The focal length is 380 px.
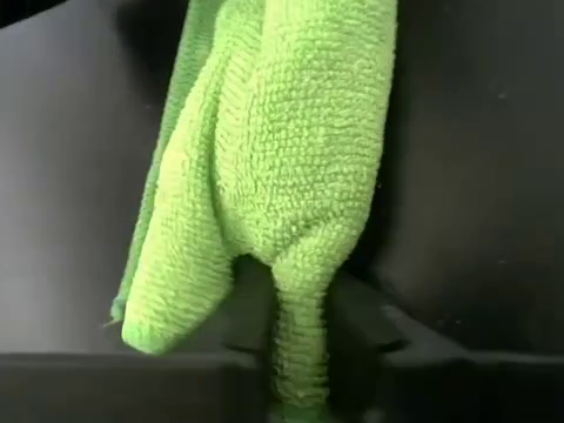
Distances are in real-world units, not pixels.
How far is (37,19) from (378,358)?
0.694ft

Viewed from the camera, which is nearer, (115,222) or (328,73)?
(328,73)

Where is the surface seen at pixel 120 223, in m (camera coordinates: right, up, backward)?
(-0.059, -0.005, -0.136)

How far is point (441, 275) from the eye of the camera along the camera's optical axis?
9.5 centimetres

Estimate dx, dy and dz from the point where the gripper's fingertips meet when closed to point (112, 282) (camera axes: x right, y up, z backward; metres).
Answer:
(-0.064, -0.005, -0.022)

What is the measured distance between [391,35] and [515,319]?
0.07 m

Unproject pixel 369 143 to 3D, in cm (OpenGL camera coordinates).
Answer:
(2.1, 1.6, -9.2)

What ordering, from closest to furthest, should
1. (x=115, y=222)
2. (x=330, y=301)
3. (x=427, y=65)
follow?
(x=330, y=301)
(x=427, y=65)
(x=115, y=222)

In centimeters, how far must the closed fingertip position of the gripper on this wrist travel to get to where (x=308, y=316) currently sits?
2.3

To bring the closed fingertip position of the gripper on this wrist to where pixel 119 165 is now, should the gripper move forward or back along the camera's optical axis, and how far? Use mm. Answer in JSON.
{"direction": "forward", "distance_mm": 31}

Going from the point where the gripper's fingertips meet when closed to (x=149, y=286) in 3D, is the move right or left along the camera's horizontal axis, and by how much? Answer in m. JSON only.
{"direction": "left", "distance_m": 0.034}

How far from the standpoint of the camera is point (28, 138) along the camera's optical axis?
16.3 cm

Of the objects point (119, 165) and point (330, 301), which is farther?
point (119, 165)

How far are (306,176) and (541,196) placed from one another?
54 mm

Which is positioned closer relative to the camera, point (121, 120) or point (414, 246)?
point (414, 246)

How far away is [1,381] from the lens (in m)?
0.03

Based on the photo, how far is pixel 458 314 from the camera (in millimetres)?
92

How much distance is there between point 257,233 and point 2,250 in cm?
13.4

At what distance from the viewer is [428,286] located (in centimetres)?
9.5

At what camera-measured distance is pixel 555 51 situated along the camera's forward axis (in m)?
0.10

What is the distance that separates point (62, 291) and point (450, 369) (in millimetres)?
142

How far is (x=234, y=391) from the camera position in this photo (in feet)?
0.14

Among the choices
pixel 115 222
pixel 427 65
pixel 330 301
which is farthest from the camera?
pixel 115 222

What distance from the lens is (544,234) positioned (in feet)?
0.29

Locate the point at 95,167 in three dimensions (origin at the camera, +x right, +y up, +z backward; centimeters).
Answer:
(-7.3, 1.7, -14.5)

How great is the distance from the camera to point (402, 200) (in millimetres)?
101

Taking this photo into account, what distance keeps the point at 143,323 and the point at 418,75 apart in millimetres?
96
